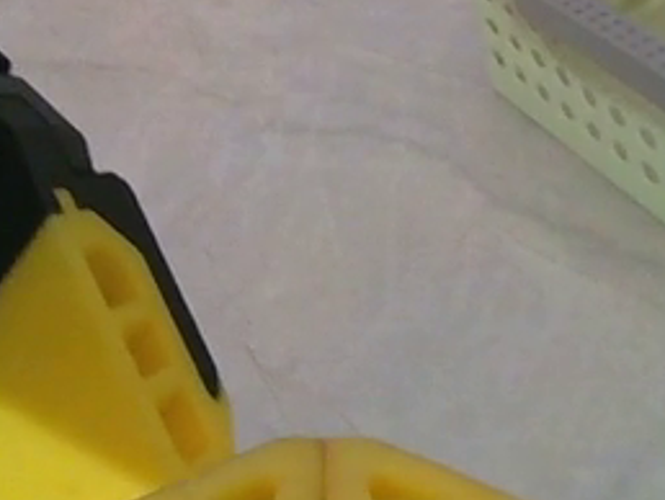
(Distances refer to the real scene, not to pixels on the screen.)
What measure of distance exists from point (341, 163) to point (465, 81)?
0.223 feet

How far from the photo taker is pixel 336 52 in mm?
460

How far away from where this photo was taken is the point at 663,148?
12.31 inches

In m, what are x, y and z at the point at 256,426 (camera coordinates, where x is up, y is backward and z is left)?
(-0.053, -0.321, 0.024)

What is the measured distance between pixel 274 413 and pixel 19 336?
0.605ft

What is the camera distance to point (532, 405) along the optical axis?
1.005 feet

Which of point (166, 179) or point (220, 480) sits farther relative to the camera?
point (166, 179)

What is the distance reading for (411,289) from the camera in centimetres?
34.7

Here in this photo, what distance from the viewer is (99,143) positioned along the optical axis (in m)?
0.446

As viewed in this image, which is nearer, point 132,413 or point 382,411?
point 132,413

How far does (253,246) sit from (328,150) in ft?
0.187

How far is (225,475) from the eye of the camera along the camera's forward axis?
8.5 centimetres

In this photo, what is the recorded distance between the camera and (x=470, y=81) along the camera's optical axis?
424 millimetres

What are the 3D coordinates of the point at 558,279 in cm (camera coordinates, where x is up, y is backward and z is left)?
(-0.9, -33.8, -7.4)

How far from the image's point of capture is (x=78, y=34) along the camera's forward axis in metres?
0.521

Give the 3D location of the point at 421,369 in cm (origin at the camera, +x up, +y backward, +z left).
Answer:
(-3.6, -32.4, -2.7)

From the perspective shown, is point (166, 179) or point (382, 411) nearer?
point (382, 411)

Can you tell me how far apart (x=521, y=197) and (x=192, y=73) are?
18.2 cm

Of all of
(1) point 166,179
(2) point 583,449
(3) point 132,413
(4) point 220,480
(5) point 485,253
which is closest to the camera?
(4) point 220,480

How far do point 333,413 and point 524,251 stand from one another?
8.7 centimetres

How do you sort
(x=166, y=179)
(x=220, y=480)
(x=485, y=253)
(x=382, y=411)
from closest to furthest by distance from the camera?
1. (x=220, y=480)
2. (x=382, y=411)
3. (x=485, y=253)
4. (x=166, y=179)

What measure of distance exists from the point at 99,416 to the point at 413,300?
21.2 cm

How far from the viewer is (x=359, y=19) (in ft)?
1.561
